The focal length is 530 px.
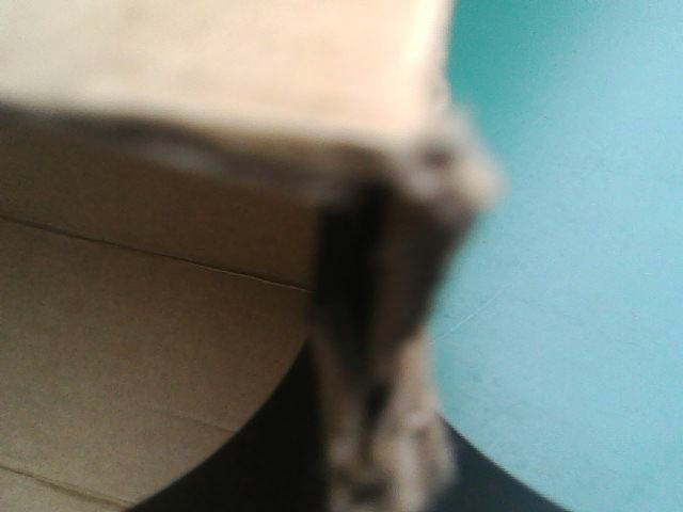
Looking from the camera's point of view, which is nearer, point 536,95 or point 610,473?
point 610,473

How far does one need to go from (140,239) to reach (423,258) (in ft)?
0.464

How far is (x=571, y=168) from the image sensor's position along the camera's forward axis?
0.837ft

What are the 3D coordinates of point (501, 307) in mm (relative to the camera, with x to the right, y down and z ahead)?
(69, 33, 226)

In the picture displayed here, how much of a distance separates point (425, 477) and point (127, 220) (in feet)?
0.786

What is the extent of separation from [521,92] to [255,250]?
0.536 feet

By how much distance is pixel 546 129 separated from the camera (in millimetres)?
268

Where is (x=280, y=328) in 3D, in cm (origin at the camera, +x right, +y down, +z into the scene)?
(-2.7, 4.4, 23.8)

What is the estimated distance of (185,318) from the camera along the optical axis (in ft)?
0.808

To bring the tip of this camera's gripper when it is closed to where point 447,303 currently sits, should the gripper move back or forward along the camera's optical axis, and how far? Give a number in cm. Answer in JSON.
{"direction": "forward", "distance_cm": 10.9}

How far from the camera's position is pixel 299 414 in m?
0.083

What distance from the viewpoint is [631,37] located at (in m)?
0.290

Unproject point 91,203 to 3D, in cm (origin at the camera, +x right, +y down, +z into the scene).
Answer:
(-13.0, -1.5, 27.8)

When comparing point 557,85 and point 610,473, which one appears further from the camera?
point 557,85

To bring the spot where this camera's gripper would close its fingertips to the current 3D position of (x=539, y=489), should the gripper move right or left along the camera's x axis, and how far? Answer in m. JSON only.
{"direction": "right", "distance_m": 0.070}

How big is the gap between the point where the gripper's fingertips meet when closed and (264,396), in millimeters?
112

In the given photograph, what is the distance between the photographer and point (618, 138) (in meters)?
0.260

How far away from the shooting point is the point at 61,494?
0.213m

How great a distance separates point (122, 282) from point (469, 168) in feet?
0.596

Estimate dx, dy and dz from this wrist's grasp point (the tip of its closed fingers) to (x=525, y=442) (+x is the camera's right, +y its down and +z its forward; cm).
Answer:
(6.8, 4.7, 7.7)

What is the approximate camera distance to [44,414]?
23.1 centimetres

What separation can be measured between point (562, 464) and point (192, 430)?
0.474 ft

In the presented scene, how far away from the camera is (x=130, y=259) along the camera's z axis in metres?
0.264

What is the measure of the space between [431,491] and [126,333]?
0.703 feet
